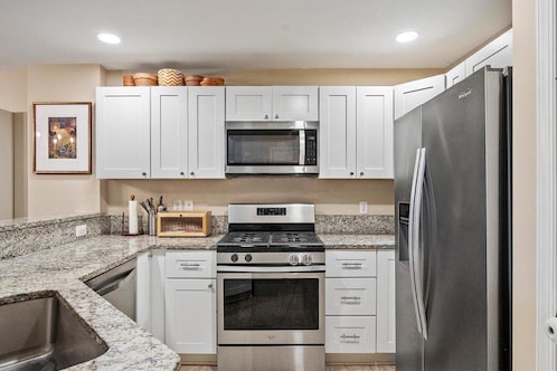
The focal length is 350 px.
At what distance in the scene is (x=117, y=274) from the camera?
205 centimetres

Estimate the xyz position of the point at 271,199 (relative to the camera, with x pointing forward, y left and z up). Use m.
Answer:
(3.19, 0.07, -0.13)

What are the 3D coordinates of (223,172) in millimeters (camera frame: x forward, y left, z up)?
(2907, 466, 105)

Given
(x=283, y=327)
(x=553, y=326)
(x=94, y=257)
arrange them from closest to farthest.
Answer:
(x=553, y=326), (x=94, y=257), (x=283, y=327)

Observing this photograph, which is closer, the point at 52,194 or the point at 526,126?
the point at 526,126

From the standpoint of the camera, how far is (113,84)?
10.6ft

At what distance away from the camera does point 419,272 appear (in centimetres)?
159

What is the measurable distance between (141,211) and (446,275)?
2629mm

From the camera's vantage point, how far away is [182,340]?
2.53m

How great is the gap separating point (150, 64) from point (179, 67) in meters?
0.25

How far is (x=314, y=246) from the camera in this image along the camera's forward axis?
250cm

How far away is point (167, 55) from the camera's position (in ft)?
9.48

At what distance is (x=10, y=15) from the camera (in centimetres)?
226

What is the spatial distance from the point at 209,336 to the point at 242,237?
78 cm

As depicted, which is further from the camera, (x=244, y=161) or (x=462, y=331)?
(x=244, y=161)

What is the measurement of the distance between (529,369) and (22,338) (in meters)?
1.61

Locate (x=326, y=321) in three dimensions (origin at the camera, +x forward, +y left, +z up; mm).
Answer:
(2535, -348, -1004)

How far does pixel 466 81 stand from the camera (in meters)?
1.34

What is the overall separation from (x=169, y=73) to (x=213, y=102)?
0.45 m

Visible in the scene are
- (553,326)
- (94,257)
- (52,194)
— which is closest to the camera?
(553,326)

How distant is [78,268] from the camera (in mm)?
1665

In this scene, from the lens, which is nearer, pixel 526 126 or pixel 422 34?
pixel 526 126

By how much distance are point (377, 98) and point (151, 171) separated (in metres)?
1.98
